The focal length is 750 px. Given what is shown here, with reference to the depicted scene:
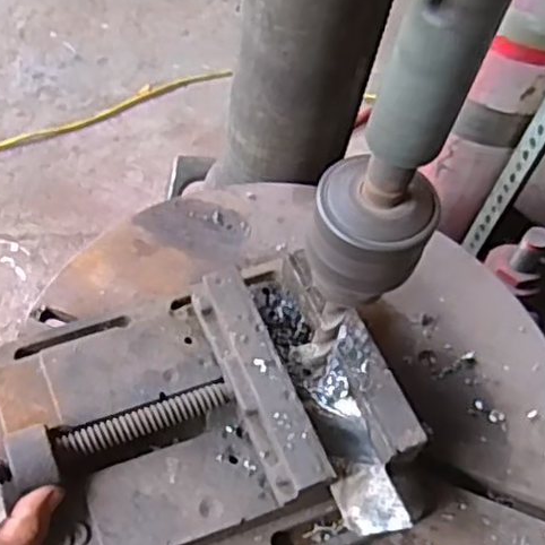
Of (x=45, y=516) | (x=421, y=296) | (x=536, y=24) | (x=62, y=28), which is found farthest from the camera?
(x=62, y=28)

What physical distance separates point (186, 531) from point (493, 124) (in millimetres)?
640

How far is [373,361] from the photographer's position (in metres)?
0.474

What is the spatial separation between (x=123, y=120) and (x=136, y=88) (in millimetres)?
74

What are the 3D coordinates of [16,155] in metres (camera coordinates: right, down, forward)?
(-0.392, -0.177, 1.134)

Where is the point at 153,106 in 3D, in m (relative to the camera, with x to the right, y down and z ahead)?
(-0.198, -0.265, 1.241)

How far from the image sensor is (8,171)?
1115mm

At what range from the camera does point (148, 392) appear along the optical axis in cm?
46.8

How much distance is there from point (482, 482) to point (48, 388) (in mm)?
292

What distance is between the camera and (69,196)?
1.105m

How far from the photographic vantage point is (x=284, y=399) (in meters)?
0.445

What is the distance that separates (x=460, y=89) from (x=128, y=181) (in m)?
0.917

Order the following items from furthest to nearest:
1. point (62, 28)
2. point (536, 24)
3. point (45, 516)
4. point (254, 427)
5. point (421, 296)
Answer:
1. point (62, 28)
2. point (536, 24)
3. point (421, 296)
4. point (254, 427)
5. point (45, 516)

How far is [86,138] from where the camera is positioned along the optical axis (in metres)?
1.178

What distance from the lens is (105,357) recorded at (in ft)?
1.568

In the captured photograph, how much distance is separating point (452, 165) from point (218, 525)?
0.642 metres

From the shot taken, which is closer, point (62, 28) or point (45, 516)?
point (45, 516)

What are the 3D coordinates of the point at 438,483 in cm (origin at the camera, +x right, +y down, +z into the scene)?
(10.6, 13.9, 49.9)

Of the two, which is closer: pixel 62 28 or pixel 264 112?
pixel 264 112

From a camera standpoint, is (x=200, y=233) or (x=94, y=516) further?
(x=200, y=233)

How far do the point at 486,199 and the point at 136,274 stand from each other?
0.544 meters

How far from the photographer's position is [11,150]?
3.729 feet

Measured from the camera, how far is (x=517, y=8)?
780 millimetres
